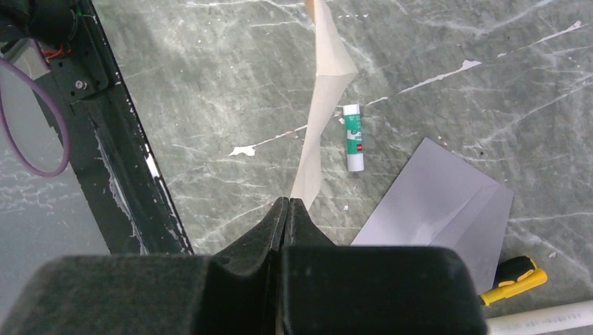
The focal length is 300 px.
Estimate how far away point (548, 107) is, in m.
0.358
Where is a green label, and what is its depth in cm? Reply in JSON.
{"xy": [351, 118], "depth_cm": 36.4}
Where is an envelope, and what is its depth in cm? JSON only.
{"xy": [443, 209], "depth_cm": 38.3}
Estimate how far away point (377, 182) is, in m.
0.389
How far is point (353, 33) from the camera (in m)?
0.368
